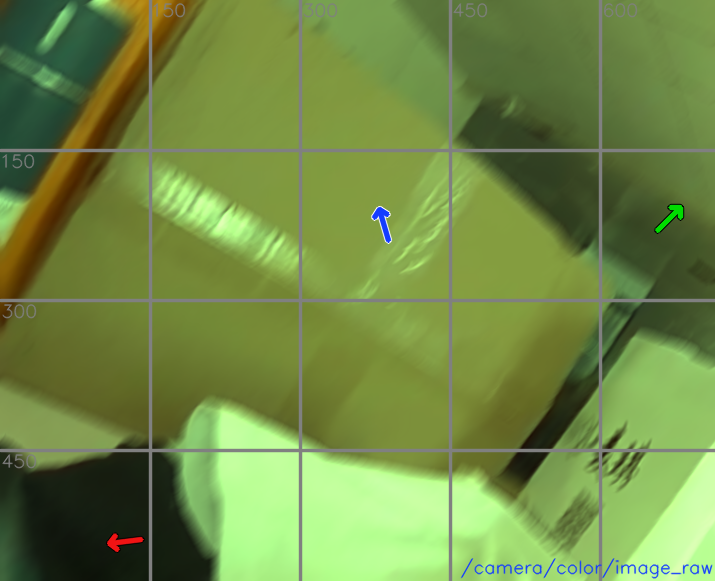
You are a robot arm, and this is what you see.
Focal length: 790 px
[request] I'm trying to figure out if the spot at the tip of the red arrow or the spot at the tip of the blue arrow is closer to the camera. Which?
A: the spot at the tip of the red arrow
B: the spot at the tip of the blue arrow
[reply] A
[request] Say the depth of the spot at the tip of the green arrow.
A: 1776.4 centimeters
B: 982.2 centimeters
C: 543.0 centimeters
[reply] C
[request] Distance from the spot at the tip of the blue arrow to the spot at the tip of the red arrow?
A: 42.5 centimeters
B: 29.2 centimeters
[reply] B
